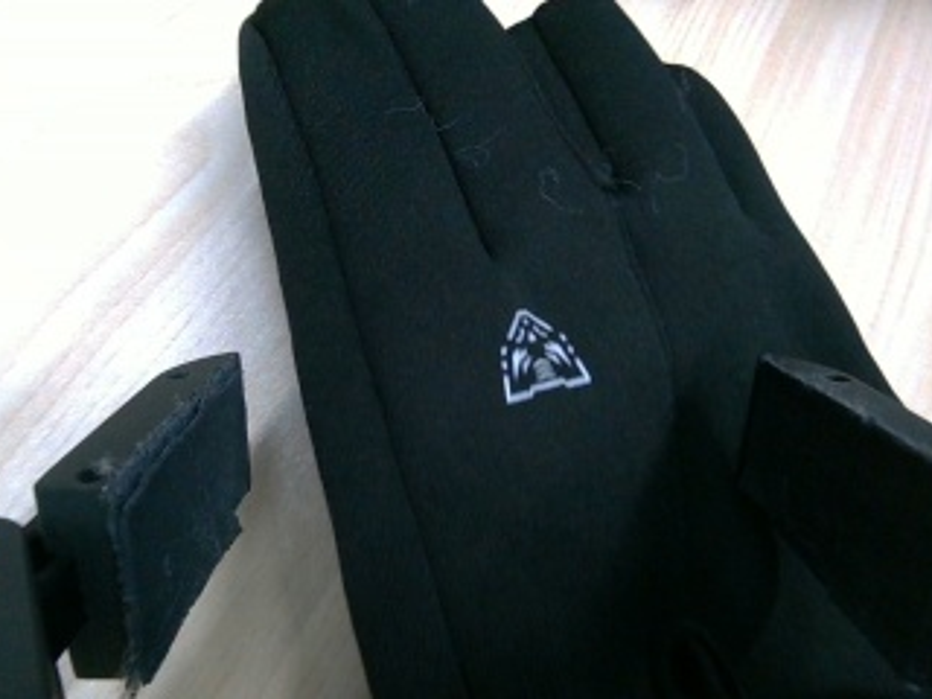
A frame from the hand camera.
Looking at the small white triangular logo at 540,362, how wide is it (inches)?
0.4 in
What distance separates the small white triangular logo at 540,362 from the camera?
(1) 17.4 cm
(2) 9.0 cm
2
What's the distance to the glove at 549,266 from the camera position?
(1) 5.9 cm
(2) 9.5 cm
2
